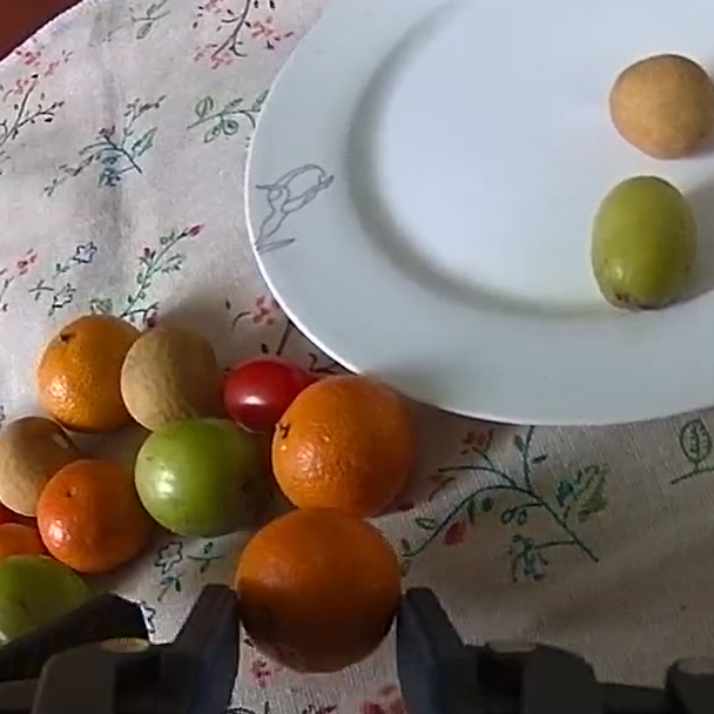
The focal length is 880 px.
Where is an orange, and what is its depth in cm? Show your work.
Location: (317, 584)
Edges: (277, 658), (357, 517)
Size in the image = sqrt((357 - 277)^2 + (658 - 517)^2) = 162 px
Real size ≈ 2.7 cm
Distance = focal length * real size / size in the image = 880 * 2.7 / 162 = 14.7 cm
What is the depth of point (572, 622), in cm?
17.1
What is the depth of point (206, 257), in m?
0.27
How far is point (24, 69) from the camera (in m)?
0.38
